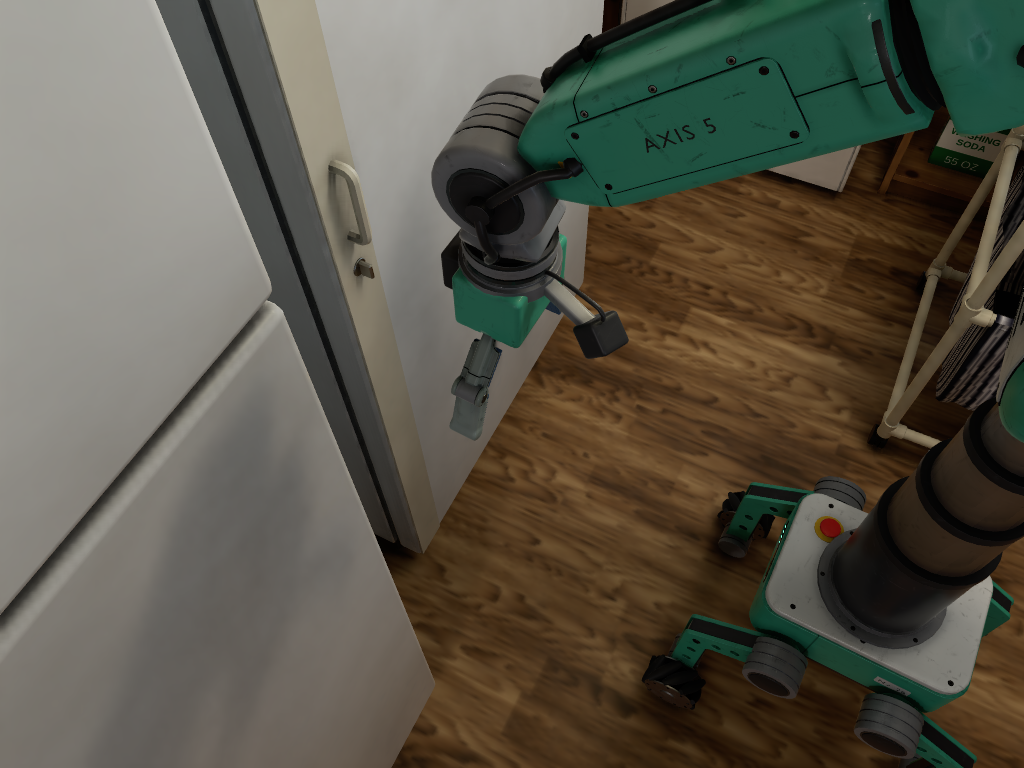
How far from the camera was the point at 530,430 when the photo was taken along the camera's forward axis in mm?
1948

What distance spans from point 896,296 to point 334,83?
5.784 ft

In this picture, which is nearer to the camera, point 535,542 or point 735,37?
point 735,37

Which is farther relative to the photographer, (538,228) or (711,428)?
(711,428)

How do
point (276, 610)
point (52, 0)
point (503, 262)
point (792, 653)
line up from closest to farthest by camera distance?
point (52, 0) → point (503, 262) → point (276, 610) → point (792, 653)

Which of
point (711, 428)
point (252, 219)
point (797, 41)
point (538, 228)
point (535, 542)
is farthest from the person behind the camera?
point (711, 428)

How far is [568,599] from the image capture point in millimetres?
1724

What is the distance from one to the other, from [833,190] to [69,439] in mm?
2295

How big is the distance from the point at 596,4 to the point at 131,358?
3.911 feet

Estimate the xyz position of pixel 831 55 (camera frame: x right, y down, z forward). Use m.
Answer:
(0.126, -0.130, 0.328)

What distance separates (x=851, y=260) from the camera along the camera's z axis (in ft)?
7.25

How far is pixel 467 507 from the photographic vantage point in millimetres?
1843

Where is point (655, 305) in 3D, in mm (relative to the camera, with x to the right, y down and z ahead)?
(371, -203, 2143)

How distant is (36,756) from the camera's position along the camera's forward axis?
0.54 m

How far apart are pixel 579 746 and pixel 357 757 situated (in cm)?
50.1

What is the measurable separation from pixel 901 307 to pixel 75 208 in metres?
2.10

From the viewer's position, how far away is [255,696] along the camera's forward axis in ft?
2.69

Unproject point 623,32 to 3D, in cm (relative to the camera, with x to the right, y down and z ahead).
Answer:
(5.4, -17.0, 40.2)

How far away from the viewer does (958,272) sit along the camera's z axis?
2041 millimetres

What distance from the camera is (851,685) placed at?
5.304 feet

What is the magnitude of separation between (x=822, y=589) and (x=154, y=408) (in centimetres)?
111.0

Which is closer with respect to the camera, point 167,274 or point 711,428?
point 167,274

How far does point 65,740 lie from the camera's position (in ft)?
1.85
